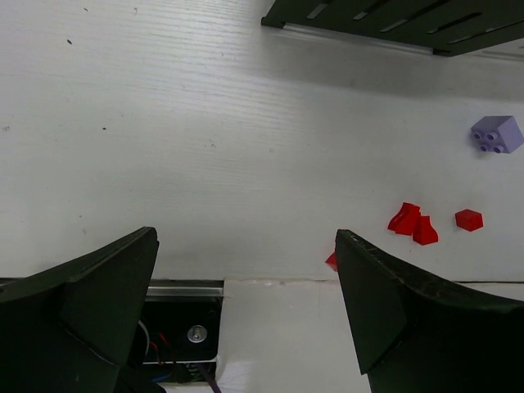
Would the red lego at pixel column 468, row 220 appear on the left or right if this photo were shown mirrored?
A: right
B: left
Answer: B
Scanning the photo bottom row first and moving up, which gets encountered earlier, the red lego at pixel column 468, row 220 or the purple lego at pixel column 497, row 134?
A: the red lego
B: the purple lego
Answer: A
